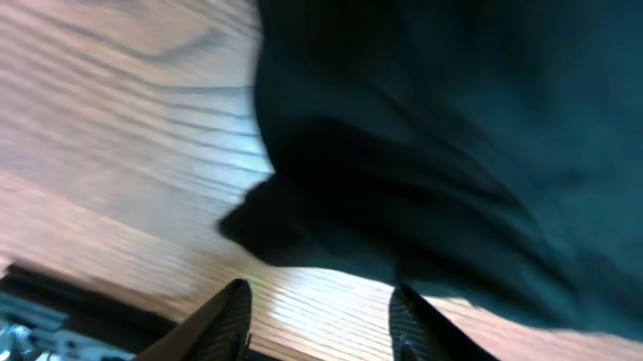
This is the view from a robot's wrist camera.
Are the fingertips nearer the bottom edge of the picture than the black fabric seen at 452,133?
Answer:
Yes.
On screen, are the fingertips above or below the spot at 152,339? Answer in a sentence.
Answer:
The fingertips appear above the spot at 152,339 in the frame.
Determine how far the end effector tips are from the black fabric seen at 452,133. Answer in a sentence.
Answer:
The gap from the gripper tips to the black fabric seen at 452,133 is around 2.9 inches.
